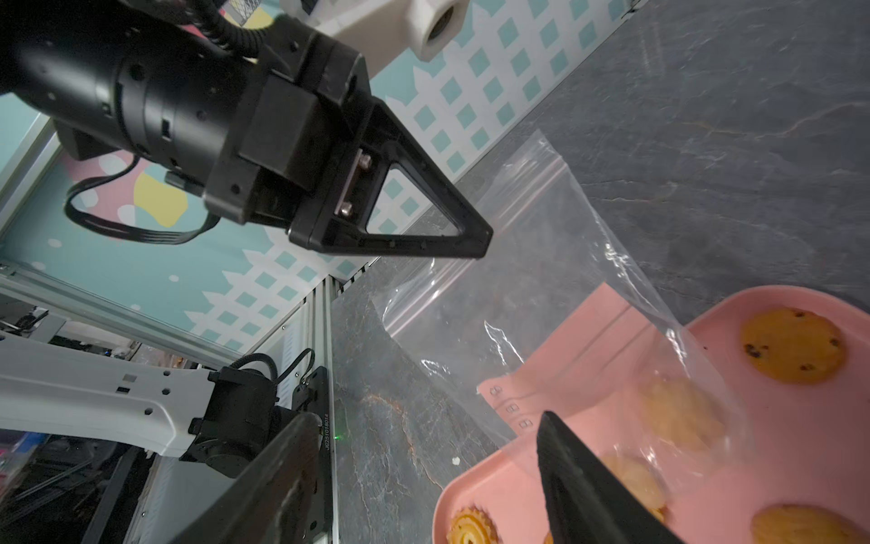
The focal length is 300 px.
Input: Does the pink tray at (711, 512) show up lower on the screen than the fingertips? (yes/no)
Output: yes
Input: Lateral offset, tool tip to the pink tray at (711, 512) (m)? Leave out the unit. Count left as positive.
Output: -0.157
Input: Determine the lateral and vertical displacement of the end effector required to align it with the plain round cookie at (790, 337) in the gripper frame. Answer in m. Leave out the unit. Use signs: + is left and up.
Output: [-0.214, -0.030]
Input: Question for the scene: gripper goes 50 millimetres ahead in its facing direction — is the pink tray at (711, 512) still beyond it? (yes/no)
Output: no
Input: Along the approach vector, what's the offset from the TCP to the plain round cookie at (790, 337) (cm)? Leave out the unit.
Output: 8.3
